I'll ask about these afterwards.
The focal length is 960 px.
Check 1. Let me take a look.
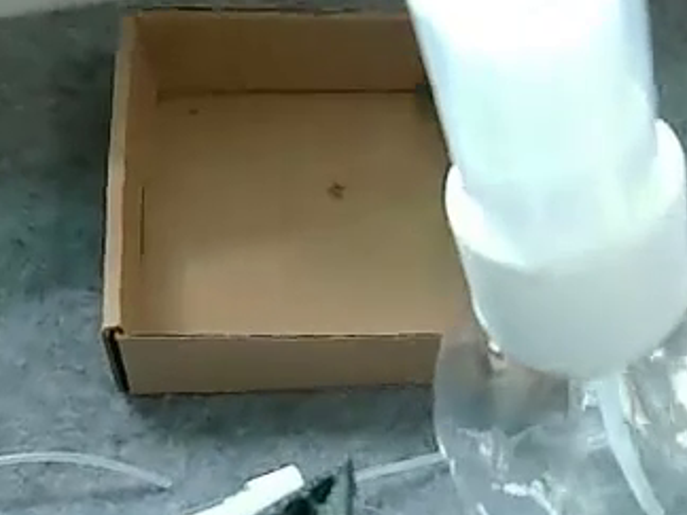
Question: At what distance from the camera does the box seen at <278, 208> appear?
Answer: ~40.1 centimeters

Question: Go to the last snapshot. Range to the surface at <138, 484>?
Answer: ~32.3 centimeters

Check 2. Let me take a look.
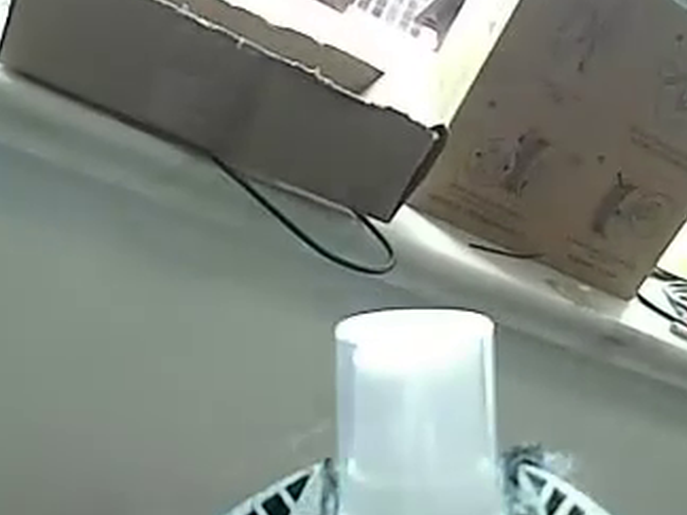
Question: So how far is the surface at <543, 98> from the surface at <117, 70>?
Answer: ~24.9 centimeters

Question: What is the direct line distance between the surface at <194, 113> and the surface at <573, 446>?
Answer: ~35.4 centimeters

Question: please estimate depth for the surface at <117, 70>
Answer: ~39.9 centimeters

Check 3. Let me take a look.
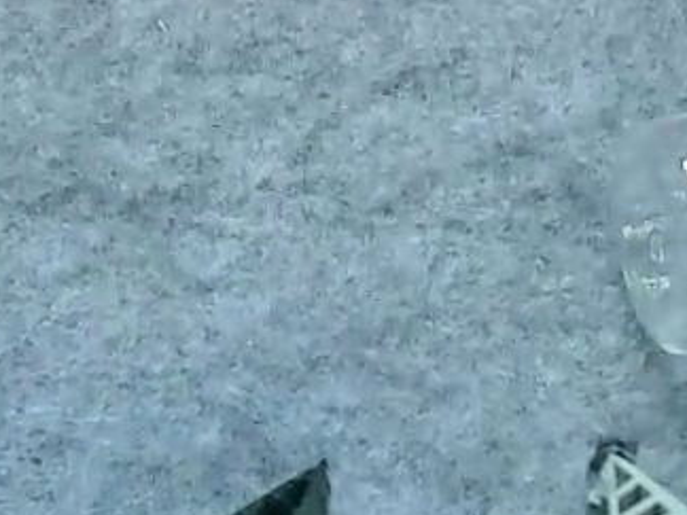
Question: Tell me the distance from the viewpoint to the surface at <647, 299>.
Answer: ~18.7 centimeters

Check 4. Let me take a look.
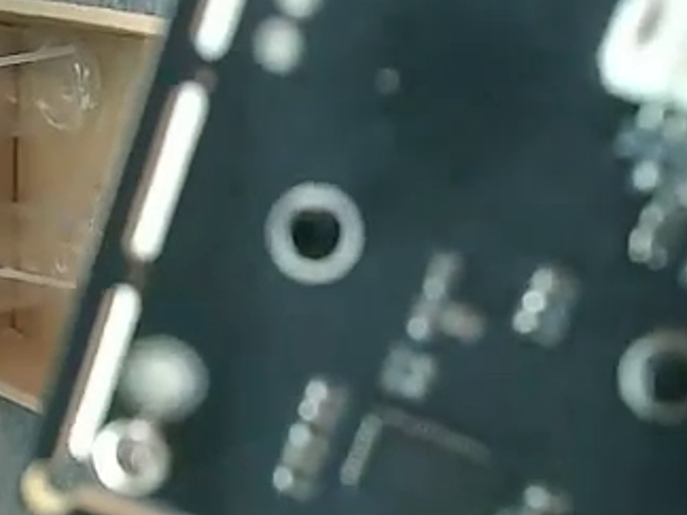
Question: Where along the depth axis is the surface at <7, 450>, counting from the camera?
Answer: ~45.2 centimeters

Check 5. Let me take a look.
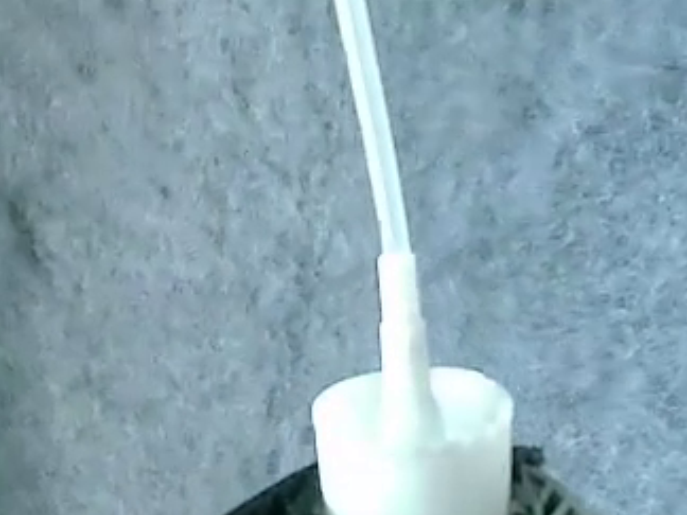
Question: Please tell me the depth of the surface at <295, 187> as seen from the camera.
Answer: ~28.5 centimeters

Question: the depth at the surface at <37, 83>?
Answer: ~32.1 centimeters

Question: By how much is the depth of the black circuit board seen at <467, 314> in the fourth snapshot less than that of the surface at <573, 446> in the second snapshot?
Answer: 55.0 centimeters

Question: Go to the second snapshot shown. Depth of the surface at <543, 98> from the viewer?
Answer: ~54.3 centimeters

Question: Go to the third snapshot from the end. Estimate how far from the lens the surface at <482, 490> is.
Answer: ~17.5 centimeters

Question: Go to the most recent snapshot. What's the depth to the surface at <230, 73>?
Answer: ~28.5 centimeters

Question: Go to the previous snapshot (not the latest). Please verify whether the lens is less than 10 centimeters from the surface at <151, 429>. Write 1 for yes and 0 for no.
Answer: 1

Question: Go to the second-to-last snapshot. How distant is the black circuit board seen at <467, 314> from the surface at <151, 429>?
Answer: ~2.8 centimeters

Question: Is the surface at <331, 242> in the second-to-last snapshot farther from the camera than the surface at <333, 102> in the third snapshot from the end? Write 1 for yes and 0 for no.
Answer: 0

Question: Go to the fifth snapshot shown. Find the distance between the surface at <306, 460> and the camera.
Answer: ~31.0 centimeters

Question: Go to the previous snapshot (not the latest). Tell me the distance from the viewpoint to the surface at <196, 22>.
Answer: ~7.3 centimeters

